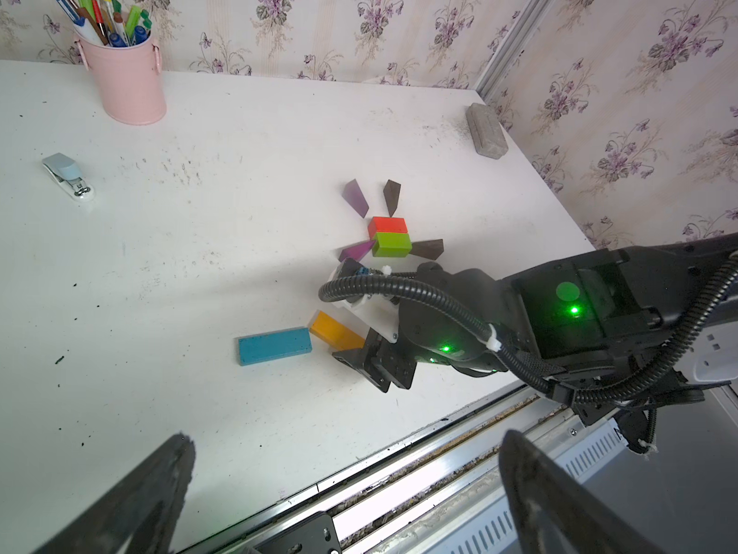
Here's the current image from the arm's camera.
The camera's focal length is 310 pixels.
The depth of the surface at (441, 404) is 44.9 cm.
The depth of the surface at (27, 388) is 29.2 cm.
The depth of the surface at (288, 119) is 60.8 cm.
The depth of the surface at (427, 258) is 56.5 cm.
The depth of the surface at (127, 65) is 39.8 cm.
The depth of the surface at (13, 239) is 34.2 cm.
